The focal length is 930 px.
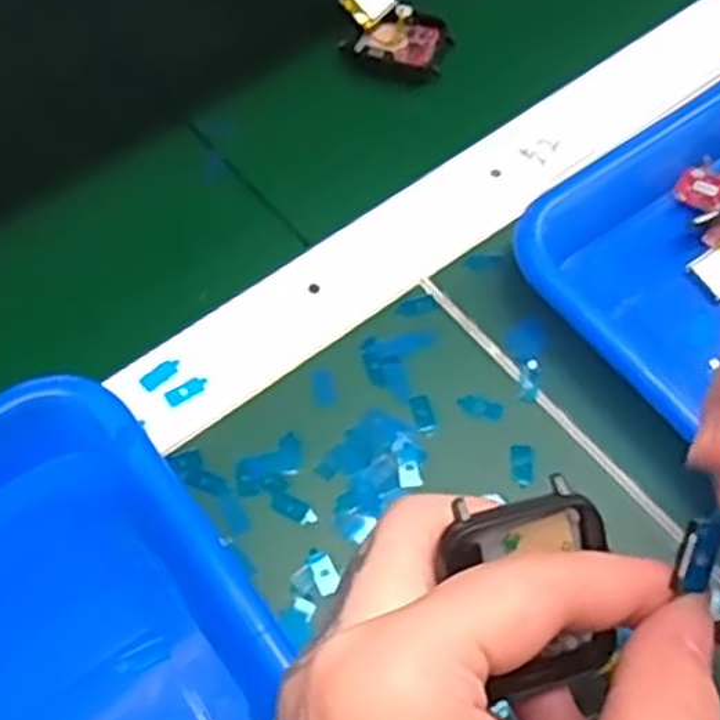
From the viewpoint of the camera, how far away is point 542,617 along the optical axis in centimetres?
17.2

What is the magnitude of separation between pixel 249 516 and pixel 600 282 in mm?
171

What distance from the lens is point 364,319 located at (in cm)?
37.4

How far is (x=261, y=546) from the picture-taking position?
32.8 centimetres

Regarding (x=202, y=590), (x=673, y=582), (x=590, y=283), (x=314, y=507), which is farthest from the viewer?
(x=590, y=283)

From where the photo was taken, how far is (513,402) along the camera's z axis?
35.7 centimetres

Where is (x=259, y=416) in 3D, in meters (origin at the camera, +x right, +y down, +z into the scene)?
(-0.039, 0.022, 0.354)

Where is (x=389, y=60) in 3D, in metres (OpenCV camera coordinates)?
(0.013, -0.137, 0.439)

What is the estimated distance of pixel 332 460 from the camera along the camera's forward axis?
0.343 m

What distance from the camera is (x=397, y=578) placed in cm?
19.0

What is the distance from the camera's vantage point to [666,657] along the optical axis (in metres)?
0.176

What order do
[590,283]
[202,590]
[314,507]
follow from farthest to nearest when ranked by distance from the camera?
1. [590,283]
2. [314,507]
3. [202,590]

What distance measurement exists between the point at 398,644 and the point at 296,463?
187mm

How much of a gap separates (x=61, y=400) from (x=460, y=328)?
0.506ft

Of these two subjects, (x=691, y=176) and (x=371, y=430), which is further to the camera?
(x=691, y=176)

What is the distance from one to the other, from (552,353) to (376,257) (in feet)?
0.268

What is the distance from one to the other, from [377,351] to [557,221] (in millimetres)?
96

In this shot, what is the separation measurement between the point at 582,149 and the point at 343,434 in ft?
0.554

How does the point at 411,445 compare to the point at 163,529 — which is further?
the point at 411,445

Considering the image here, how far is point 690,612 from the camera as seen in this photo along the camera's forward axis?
0.610ft

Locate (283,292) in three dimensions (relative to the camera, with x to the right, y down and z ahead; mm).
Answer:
(-31, -27, 379)

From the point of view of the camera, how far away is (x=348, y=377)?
14.20 inches
